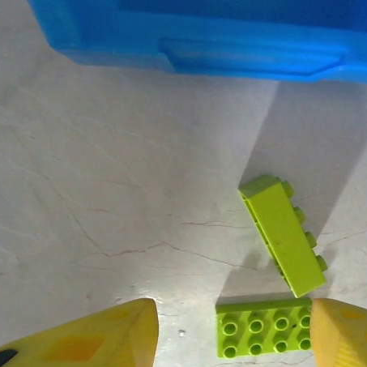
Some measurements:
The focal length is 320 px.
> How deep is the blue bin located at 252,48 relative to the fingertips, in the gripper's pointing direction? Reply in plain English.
The blue bin located at 252,48 lies ahead of the gripper tips, along the gripper axis, by 6.9 cm.
